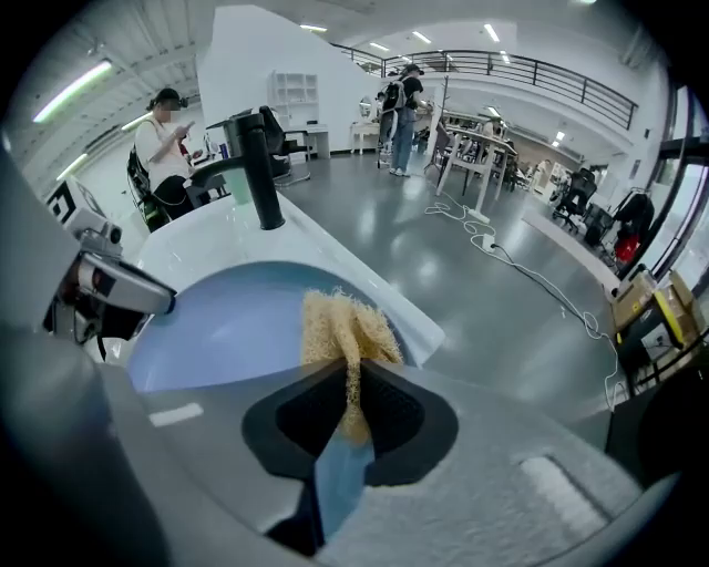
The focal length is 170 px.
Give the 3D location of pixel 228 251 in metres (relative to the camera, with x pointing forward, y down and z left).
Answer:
(0.230, -0.043, 0.201)

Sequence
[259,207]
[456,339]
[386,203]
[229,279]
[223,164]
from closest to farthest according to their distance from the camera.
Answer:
[229,279], [223,164], [259,207], [456,339], [386,203]

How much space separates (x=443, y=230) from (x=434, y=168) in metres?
2.316

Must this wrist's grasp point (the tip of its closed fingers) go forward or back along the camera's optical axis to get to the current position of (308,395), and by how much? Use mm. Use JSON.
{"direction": "back", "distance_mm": 41}

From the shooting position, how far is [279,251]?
0.220 metres

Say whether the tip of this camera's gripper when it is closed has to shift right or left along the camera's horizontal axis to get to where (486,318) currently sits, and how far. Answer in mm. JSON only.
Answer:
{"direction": "right", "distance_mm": 662}

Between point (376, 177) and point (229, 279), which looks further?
point (376, 177)

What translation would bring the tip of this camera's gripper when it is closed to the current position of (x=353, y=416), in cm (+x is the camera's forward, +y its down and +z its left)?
(-1.0, 4.2, -0.7)

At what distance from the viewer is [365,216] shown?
1331mm

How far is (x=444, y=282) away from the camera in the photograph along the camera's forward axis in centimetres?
84.5

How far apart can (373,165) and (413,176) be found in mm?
820

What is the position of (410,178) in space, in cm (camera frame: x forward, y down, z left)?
(207.5, -139.4, -78.0)

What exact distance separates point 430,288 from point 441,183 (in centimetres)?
141.0

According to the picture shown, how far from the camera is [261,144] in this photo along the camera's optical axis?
0.577ft

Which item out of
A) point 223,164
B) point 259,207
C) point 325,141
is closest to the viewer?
point 223,164

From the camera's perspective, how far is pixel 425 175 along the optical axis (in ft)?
7.387

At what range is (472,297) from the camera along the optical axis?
2.551 ft

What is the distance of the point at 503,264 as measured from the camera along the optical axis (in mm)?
942

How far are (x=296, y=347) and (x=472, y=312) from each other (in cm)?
86.5

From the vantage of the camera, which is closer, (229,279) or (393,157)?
(229,279)

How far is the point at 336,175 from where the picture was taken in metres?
2.146

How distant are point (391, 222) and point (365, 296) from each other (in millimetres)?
1253

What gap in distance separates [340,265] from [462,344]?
710mm

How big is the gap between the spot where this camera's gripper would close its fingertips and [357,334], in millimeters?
18

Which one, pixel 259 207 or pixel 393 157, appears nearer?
pixel 259 207

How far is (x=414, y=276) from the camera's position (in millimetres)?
887

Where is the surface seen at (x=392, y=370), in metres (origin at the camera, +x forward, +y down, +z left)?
(0.083, 0.050, -0.021)
